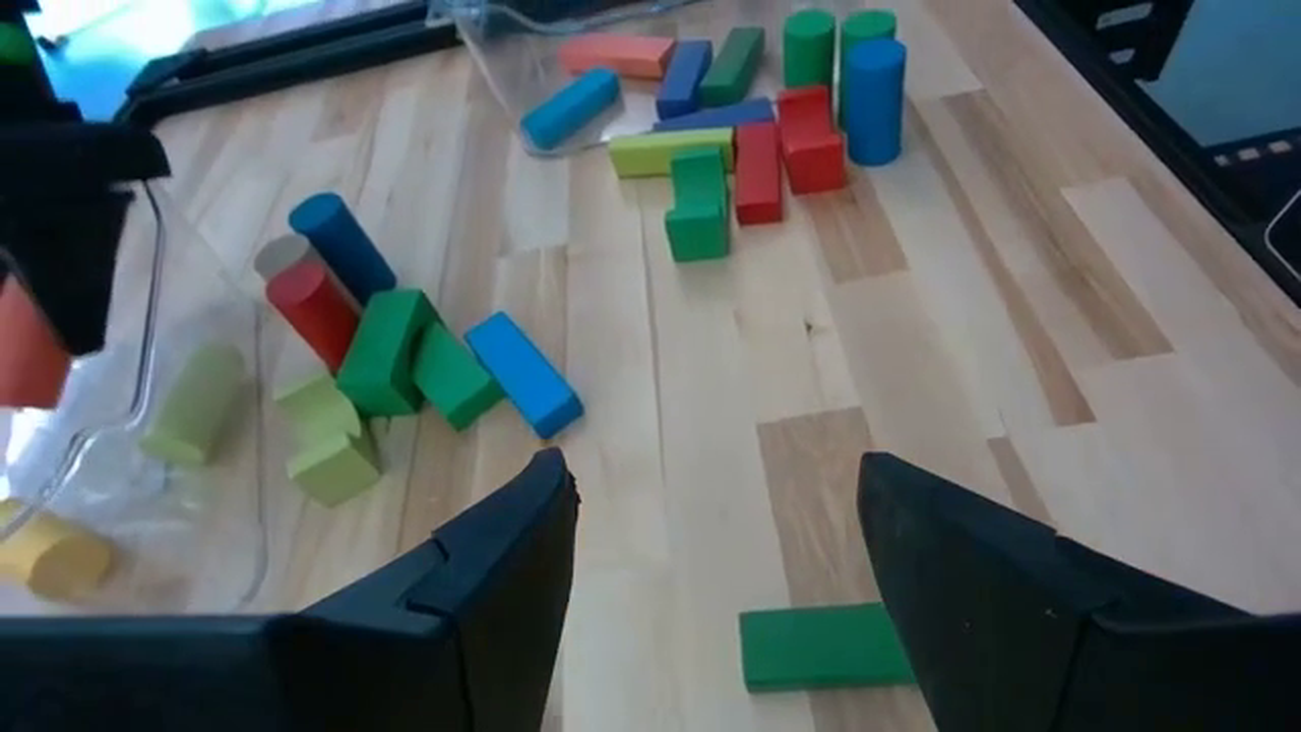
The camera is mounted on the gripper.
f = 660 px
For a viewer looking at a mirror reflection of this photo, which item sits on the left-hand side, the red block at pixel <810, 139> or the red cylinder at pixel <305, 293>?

The red block.

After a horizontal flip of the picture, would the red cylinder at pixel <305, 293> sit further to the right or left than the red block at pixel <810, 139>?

Right.

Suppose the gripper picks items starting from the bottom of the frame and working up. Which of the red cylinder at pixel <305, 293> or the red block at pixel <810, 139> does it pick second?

The red block.

